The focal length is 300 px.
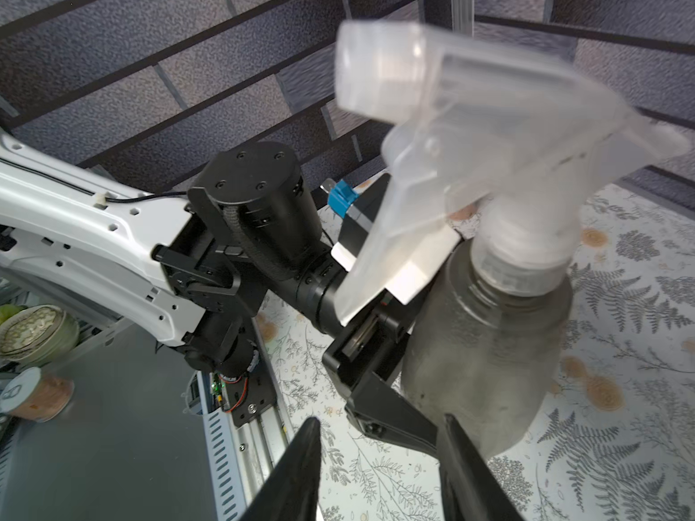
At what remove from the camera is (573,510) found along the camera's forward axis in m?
0.304

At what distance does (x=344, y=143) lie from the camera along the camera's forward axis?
0.746 metres

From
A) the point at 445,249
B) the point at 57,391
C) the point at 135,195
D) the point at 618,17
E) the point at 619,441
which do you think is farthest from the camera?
the point at 57,391

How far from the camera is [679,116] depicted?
430 millimetres

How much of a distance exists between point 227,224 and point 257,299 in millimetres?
88

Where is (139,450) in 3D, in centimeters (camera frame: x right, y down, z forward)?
(-33.0, 28.4, 51.6)

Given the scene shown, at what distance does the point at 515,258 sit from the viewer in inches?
3.48

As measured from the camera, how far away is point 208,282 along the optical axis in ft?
0.796

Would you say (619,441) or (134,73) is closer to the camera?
(619,441)

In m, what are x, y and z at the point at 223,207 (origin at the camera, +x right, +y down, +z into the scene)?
(-0.070, -0.028, 0.180)

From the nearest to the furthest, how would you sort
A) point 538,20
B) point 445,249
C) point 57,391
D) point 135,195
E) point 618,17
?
point 445,249 → point 135,195 → point 618,17 → point 538,20 → point 57,391

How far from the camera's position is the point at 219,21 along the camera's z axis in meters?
0.521

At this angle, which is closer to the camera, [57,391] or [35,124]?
[35,124]

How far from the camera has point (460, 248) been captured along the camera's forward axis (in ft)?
0.397

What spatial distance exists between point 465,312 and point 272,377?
47.3 cm

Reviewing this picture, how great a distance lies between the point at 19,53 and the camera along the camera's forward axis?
45.9 centimetres

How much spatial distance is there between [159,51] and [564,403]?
769mm

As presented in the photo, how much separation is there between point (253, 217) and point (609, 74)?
0.668m

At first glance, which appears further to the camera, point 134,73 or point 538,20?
point 538,20

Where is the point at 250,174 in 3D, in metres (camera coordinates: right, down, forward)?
(-0.056, -0.048, 0.186)

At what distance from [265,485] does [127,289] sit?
14.59 inches

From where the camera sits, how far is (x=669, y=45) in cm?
40.4
